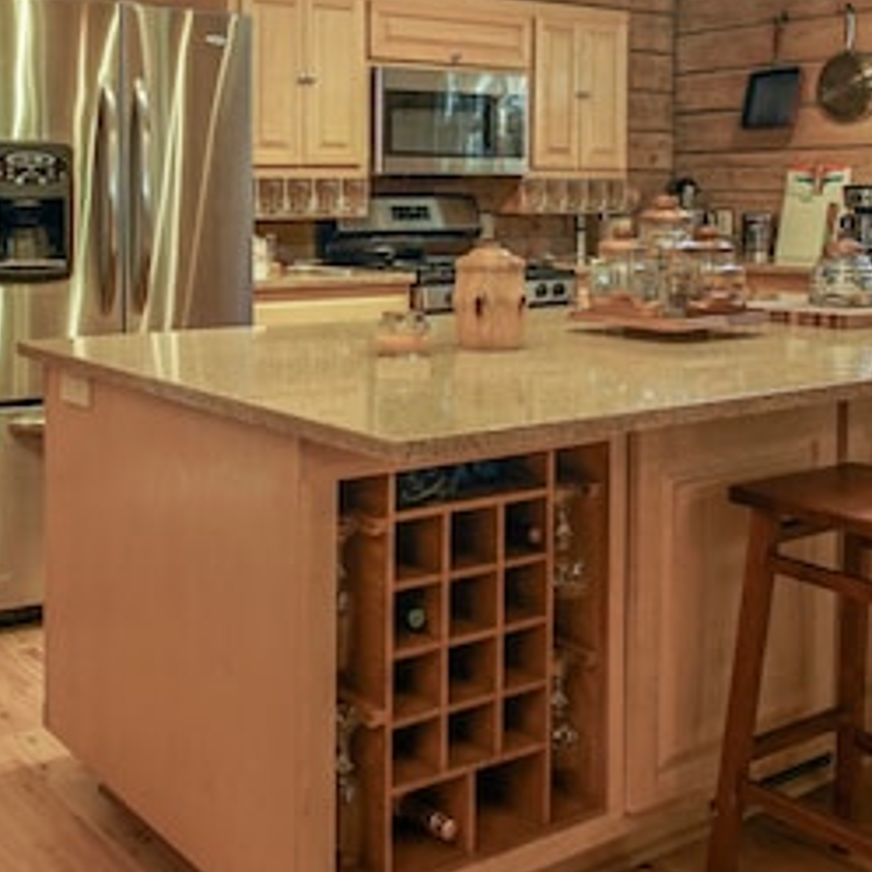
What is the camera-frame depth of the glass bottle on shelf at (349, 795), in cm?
204.5
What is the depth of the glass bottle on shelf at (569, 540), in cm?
223.2
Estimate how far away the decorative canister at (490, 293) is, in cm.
256.8
